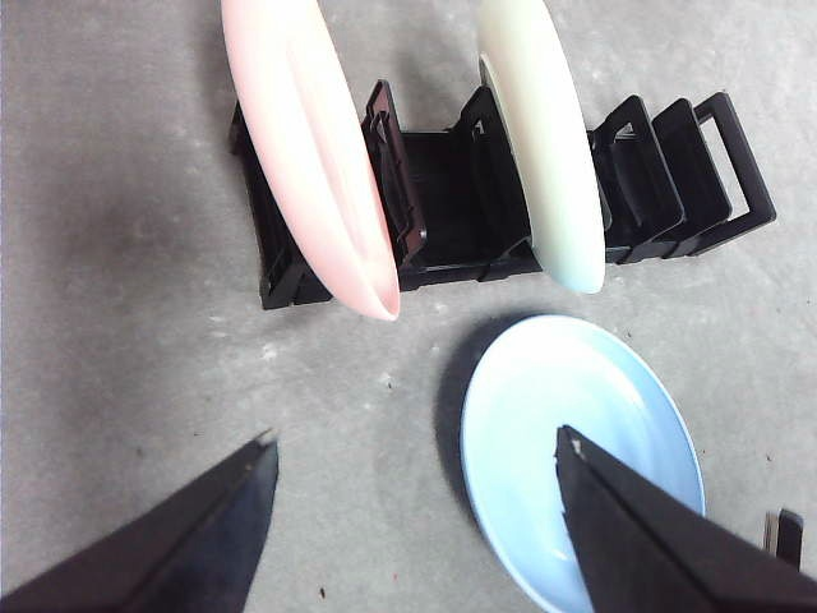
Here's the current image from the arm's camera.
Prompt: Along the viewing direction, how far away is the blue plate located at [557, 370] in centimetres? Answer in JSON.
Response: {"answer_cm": 42.9}

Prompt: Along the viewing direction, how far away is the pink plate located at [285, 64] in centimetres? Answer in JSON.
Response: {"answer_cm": 21.4}

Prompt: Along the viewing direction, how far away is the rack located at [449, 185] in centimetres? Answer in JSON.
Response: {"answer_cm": 42.6}

